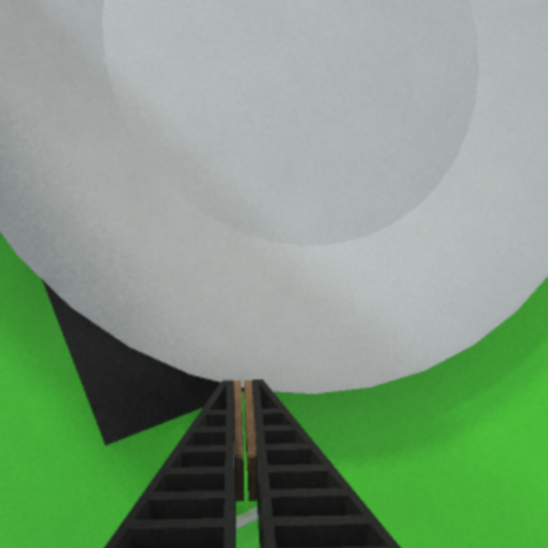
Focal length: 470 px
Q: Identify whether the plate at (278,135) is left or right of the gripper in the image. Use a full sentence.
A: In the photo, the plate is found to the right of the gripper.
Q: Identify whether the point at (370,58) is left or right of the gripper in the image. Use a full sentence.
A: In the photo, the point at (370,58) is found to the right of the gripper.
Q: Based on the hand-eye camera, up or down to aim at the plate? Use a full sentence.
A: For the fingers to point right at the plate, the wrist-cam view says move up.
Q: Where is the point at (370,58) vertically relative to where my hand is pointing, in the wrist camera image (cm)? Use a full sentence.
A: On the wrist cam picture, the point at (370,58) is away from where the fingers aim, vertically, by 10.1 cm up.
